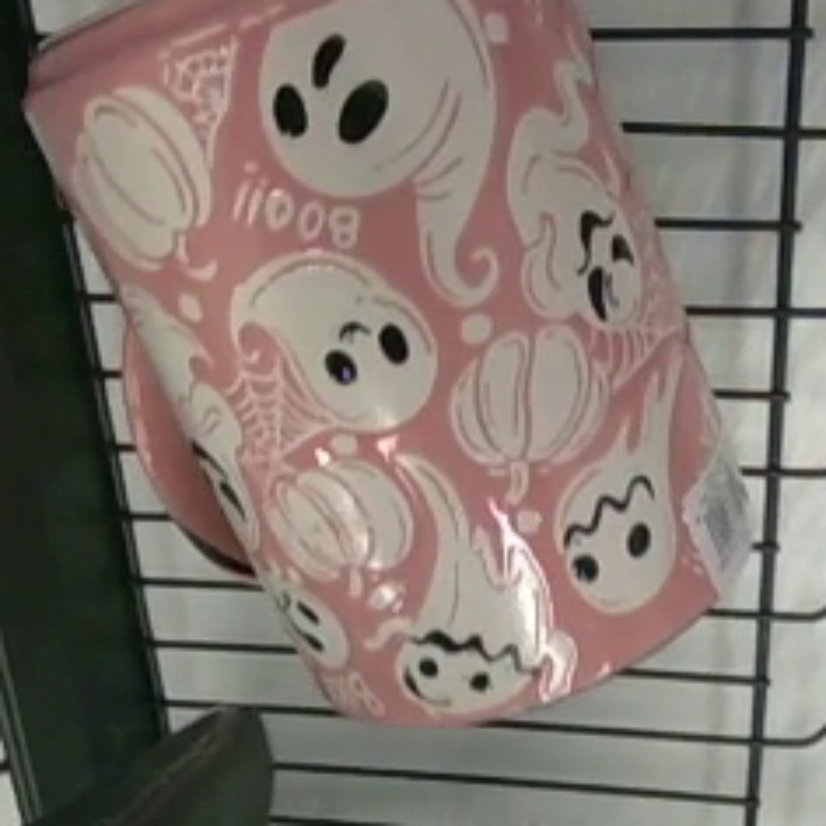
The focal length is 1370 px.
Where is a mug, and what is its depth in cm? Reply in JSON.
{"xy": [407, 316], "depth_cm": 19.1}
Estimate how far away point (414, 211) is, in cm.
18.6
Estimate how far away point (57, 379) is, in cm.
28.7
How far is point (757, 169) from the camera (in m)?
0.259
